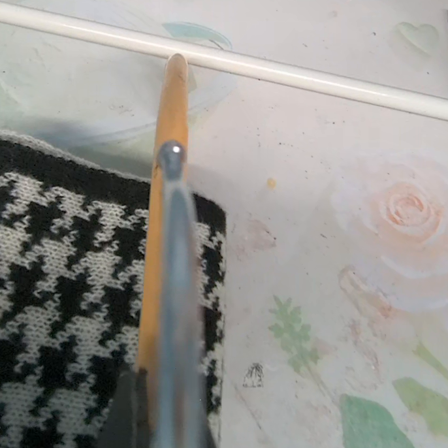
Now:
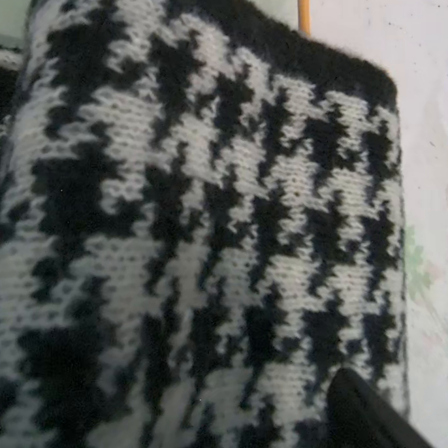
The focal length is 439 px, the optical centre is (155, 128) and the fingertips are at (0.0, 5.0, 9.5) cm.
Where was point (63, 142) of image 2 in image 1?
out of view
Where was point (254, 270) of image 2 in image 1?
[55, 324]
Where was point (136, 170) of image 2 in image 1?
out of view
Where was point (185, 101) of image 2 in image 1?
out of view
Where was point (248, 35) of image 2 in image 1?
[62, 179]
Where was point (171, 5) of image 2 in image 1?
out of view
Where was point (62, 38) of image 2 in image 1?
out of view
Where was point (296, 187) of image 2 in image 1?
[99, 272]
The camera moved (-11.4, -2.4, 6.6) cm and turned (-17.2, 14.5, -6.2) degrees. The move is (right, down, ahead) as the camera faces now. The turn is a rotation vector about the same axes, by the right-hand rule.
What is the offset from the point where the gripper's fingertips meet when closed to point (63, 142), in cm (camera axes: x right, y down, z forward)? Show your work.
In image 1: out of view, so can't triangulate
Depth ≈ 7.9 cm
Right of the camera = (x − centre x) × depth / focal length = (63 − 155) × 7.9 / 439 = -1.7 cm
Down from the camera = (y − centre y) × depth / focal length = (142 − 128) × 7.9 / 439 = 0.3 cm
Offset = (right, down, depth) − fingertips = (-1.7, 0.3, 7.9) − (0.0, 5.0, 9.5) = (-1.7, -4.7, -1.6) cm
Between the fingers? no
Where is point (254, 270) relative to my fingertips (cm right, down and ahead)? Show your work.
In image 1: (55, 324)
Lens distortion: small
Without the rotation = (55, 324) rotated by (17.2, -14.5, 6.2) degrees = (-73, 174)
Disparity in x = -73 − 254 = -327 px
Pixels from centre = -73 − 155 = -228 px
Depth = (focal length × move right − pixels from centre × move ahead) / disparity = (439 × (-11.4) − (-228) × 6.6) / (-327) = (-5004.6 − (-1504.8)) / (-327) = -3499.8 / (-327) = 10.7 cm
Right of the camera ≈ 2.4 cm
Down from the camera ≈ 3.2 cm
Offset = (right, down, depth) − fingertips = (2.4, 3.2, 10.7) − (0.0, 5.0, 9.5) = (2.4, -1.8, 1.2) cm
Between the fingers? no
